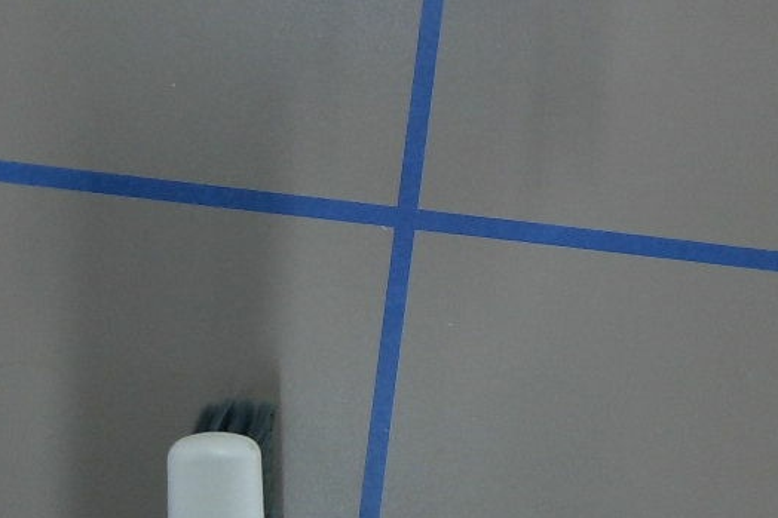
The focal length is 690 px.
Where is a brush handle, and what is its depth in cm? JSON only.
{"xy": [216, 489], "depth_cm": 27.6}
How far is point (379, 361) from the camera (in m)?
0.334
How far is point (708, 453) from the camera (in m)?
0.343
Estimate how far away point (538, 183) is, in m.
0.336
